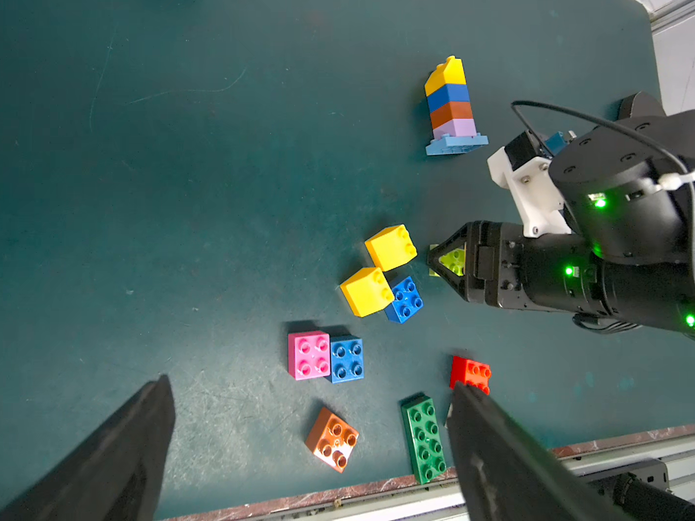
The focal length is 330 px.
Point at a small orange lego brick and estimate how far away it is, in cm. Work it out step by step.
Location: (332, 440)
Edges: (313, 426), (351, 452)
Size in pixels = √((351 - 313)² + (452 - 426)²) = 46 px
Physical size ≈ 3.7 cm
Depth = focal length × physical size / size in pixels = 330 × 3.7 / 46 = 26.5 cm
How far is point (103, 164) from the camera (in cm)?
24.8
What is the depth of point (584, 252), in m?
0.219
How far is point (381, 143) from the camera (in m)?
0.343
